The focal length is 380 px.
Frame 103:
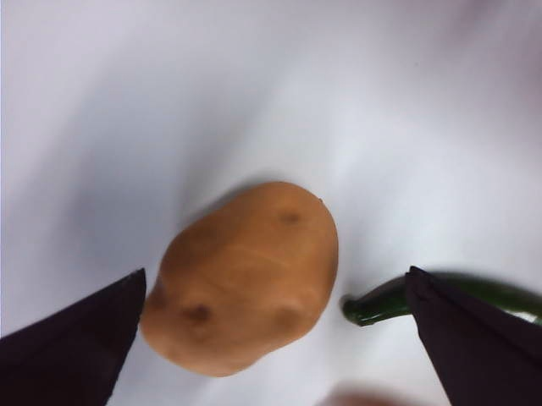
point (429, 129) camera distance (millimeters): 201
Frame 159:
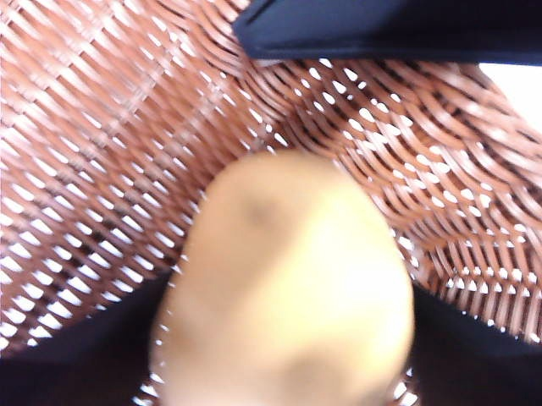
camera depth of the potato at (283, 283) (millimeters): 86
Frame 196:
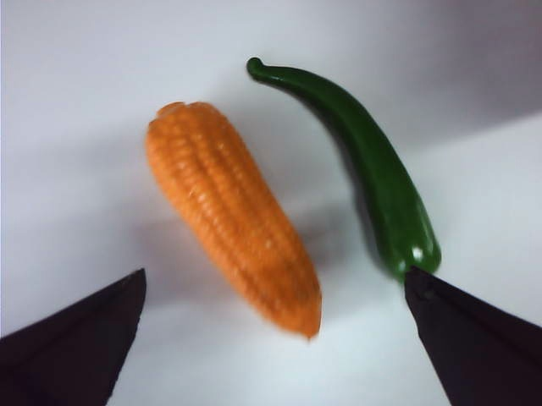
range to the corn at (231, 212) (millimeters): 176
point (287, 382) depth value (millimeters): 210
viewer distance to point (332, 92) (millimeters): 222
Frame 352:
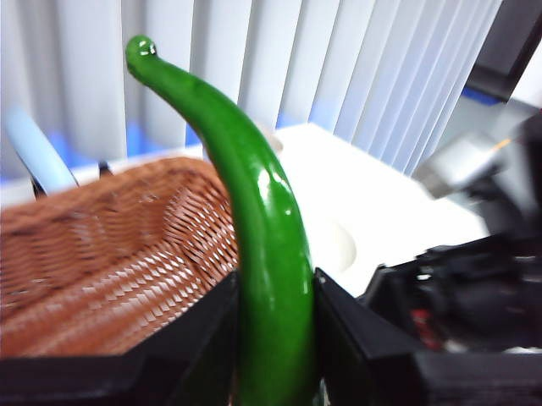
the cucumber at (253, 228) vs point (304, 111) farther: point (304, 111)
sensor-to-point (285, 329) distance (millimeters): 106
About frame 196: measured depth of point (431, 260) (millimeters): 199
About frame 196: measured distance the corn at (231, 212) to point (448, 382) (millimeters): 119
